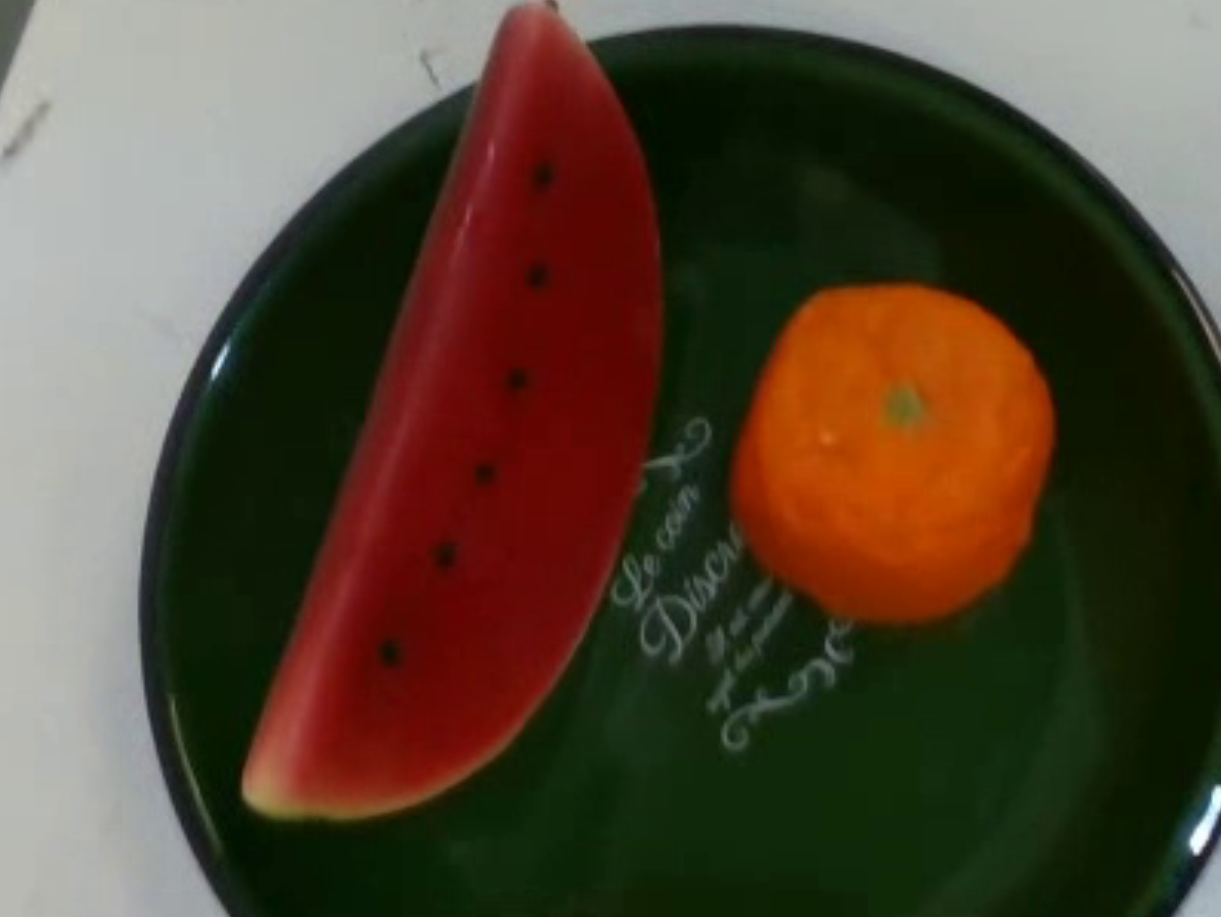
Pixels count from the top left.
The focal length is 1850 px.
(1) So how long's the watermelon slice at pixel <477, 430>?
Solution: 140 mm
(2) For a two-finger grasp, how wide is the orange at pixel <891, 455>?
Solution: 57 mm
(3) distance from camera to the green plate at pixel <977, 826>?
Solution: 369 mm
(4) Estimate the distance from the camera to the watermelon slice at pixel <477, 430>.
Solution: 338 mm
